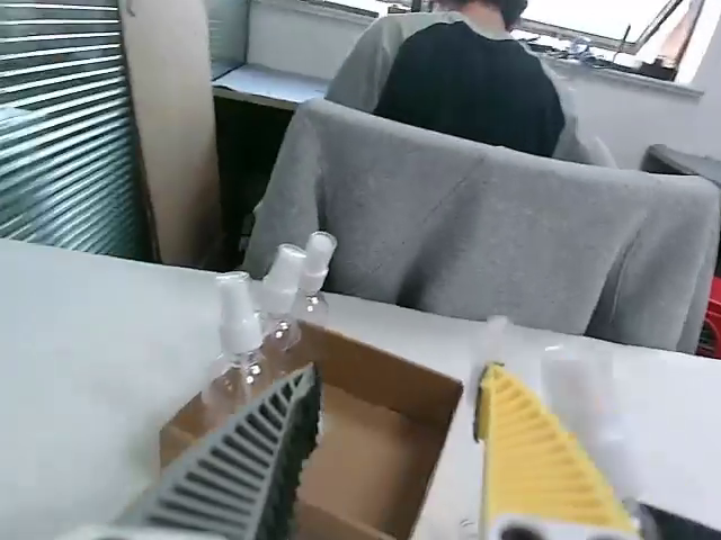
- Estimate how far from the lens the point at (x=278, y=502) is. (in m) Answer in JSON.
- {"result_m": 0.088}
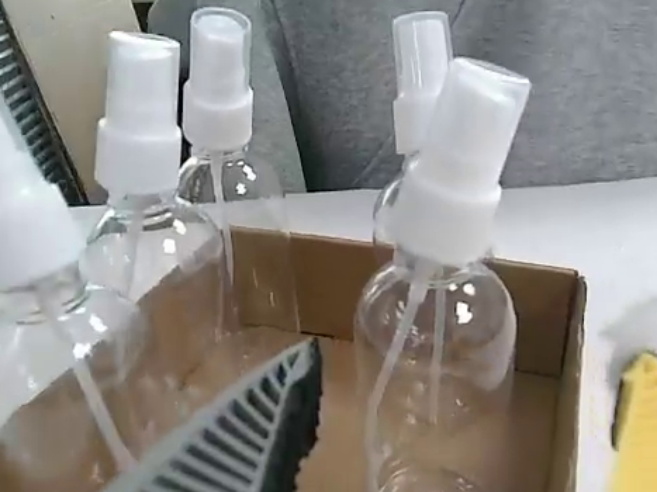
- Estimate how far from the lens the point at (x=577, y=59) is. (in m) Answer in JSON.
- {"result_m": 0.376}
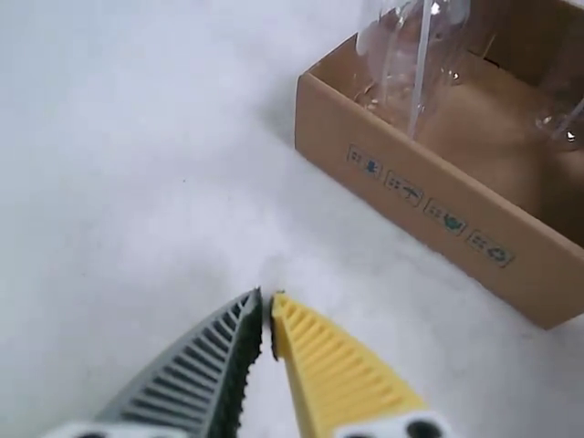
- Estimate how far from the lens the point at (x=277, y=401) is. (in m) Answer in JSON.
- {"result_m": 0.159}
